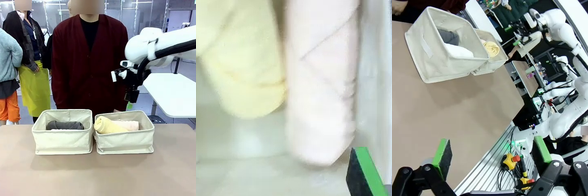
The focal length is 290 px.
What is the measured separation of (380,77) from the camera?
0.273 meters

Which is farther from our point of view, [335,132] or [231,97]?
[335,132]

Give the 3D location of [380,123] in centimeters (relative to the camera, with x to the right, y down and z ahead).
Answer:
(8.6, 2.5, 28.5)

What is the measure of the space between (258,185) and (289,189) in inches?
1.43

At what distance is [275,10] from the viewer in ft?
1.102

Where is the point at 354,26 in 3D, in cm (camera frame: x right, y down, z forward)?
(6.0, -7.0, 27.8)

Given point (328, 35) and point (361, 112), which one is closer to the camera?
point (328, 35)

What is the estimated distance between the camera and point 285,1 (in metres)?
0.272

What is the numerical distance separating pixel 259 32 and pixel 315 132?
0.124 metres

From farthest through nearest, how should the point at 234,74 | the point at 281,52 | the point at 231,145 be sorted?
1. the point at 231,145
2. the point at 281,52
3. the point at 234,74

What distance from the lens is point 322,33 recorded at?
10.56 inches

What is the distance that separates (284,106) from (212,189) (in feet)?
0.444

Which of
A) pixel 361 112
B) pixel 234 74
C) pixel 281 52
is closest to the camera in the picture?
pixel 234 74

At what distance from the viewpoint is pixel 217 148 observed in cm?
37.4

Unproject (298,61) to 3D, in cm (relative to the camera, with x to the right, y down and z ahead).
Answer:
(0.4, -3.5, 28.0)

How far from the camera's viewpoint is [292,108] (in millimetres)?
303

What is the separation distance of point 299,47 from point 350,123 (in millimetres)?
102

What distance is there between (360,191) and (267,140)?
0.270m

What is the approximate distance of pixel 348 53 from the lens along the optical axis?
283 millimetres

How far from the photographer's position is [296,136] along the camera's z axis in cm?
31.5

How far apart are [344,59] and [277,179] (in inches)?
6.33

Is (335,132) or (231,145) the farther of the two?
(231,145)

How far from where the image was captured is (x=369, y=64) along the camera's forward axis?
0.295 metres
